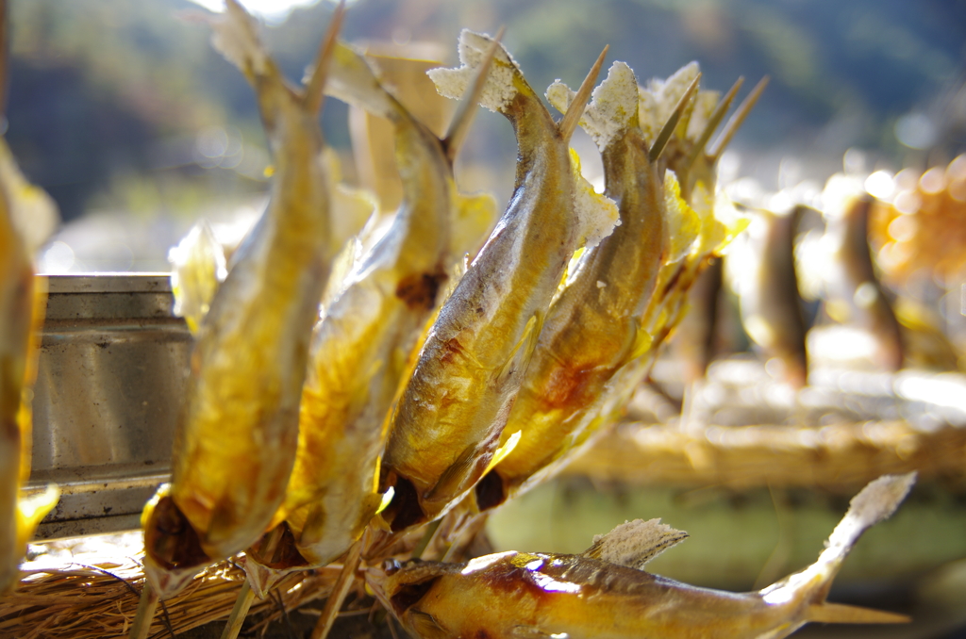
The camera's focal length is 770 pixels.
(1) Estimate depth: the stainless steel container. I need it in millimetres. Format: JSON
Solution: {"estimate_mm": 291}
